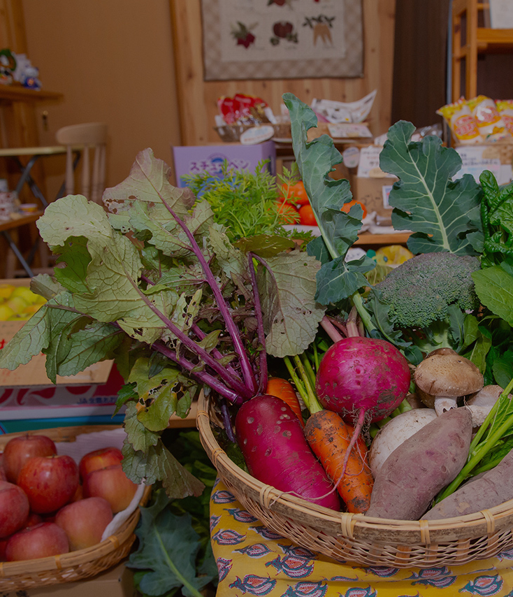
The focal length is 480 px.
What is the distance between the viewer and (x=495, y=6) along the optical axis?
182cm

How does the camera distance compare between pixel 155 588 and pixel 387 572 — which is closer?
pixel 387 572

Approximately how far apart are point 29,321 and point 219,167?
95cm

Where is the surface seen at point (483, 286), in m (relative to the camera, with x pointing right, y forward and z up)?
(0.33, 0.70, 0.02)

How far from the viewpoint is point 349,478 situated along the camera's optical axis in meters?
0.66

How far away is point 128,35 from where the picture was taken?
3218 millimetres

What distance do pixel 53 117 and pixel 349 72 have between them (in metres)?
2.10

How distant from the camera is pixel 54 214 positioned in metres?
0.66

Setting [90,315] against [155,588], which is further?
[155,588]

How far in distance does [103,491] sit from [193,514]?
23 centimetres

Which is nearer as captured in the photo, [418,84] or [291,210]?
[291,210]

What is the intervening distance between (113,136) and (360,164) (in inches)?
96.5

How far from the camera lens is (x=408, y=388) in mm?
712

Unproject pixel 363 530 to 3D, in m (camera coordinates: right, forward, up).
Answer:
(0.11, 0.50, -0.25)

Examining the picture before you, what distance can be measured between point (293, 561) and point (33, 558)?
0.58 meters

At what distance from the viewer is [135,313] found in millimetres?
672

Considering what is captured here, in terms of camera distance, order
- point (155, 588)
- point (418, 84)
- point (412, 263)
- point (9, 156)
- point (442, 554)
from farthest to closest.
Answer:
1. point (9, 156)
2. point (418, 84)
3. point (155, 588)
4. point (412, 263)
5. point (442, 554)

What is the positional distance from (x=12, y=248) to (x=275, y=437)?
2.58 meters

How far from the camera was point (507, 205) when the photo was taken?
2.48 feet

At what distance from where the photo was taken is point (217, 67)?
3.04 m

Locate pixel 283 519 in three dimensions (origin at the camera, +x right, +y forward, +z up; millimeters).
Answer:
(32, 573, -266)

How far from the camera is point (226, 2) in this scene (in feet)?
9.62

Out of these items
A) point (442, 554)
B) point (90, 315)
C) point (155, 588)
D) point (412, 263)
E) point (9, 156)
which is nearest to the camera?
point (442, 554)
